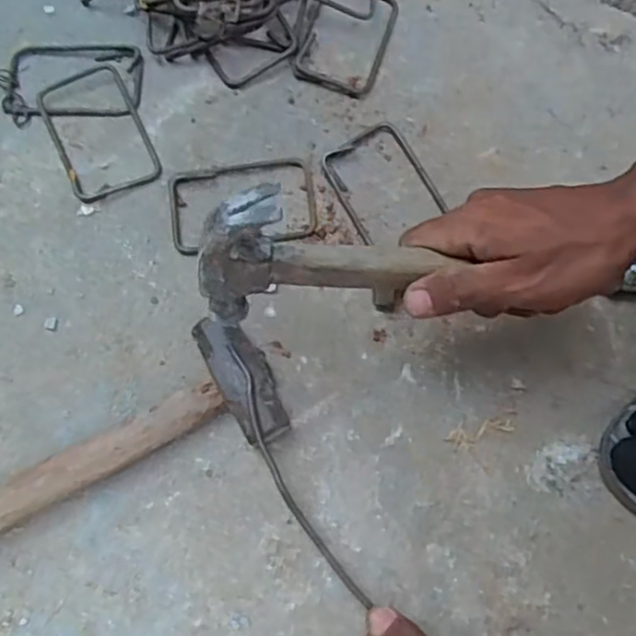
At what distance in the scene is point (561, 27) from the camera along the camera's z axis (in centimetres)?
58.6

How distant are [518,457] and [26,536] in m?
0.347

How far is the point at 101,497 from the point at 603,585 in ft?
1.139

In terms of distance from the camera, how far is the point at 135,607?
446mm

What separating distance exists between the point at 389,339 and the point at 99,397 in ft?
0.721

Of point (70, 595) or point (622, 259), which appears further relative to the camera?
point (70, 595)

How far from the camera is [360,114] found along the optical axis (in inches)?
22.06

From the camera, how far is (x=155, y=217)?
1.728ft

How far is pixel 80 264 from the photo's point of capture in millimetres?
520

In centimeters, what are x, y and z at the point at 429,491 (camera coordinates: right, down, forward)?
(7.8, 12.1, 46.5)

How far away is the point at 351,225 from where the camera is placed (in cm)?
53.9

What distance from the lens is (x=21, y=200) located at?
1.751 ft

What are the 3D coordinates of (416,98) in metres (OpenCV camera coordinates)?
(0.083, -0.187, 0.565)

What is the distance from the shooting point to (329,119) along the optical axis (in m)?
0.563

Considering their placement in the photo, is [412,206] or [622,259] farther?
[412,206]

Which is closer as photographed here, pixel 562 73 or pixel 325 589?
pixel 325 589

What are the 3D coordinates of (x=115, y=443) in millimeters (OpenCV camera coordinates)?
(-137, 85, 449)

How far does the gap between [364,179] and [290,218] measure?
0.227ft

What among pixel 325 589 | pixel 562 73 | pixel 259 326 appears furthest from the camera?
pixel 562 73

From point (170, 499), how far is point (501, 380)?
0.253 metres

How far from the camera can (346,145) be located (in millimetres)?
555

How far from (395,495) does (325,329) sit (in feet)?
0.434

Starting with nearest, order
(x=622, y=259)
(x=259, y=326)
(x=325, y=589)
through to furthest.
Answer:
1. (x=622, y=259)
2. (x=325, y=589)
3. (x=259, y=326)
